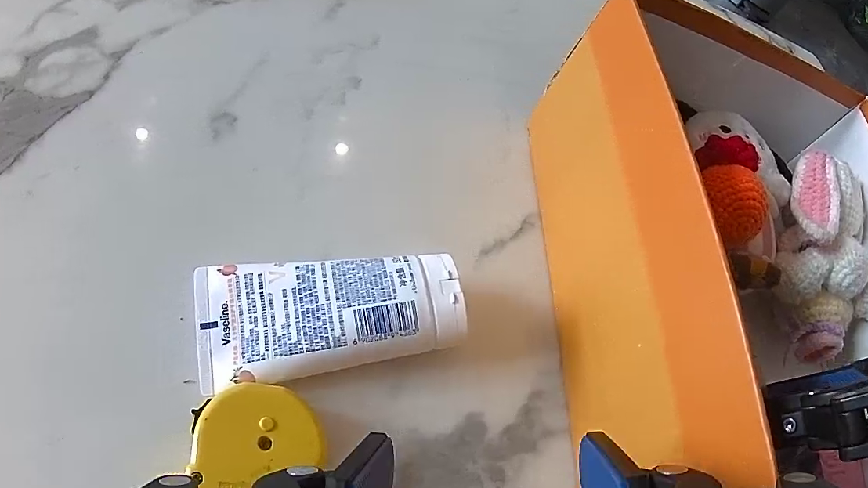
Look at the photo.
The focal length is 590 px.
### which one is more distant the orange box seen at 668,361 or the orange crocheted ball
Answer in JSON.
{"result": "orange crocheted ball"}

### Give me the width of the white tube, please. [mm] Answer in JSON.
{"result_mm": 45}

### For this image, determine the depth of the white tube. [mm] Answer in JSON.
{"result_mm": 227}

